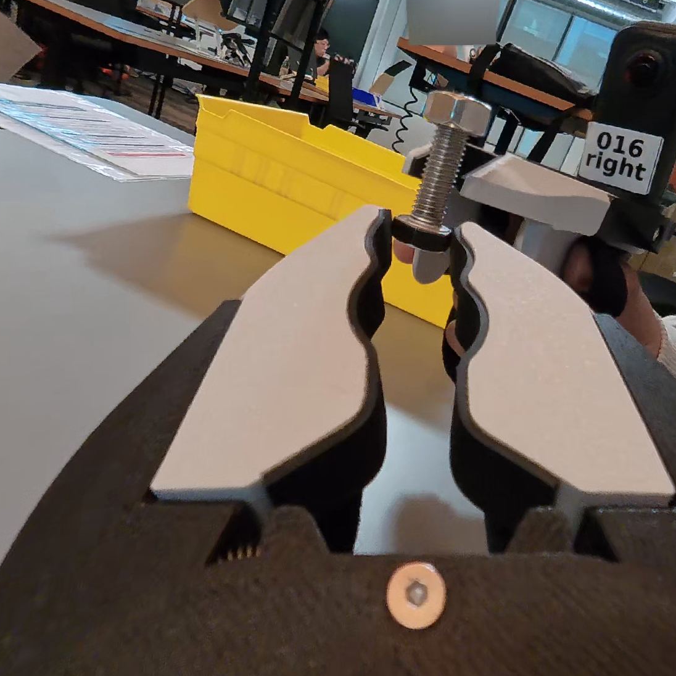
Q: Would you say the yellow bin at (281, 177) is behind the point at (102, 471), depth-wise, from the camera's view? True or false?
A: True
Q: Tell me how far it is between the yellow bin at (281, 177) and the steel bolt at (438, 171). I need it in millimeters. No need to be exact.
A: 306
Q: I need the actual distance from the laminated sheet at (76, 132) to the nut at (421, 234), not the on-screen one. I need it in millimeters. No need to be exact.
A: 577
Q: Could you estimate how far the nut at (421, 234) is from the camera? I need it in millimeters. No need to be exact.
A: 132
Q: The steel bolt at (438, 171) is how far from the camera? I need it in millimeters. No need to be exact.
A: 129
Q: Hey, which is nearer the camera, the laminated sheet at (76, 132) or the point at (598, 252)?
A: point at (598, 252)
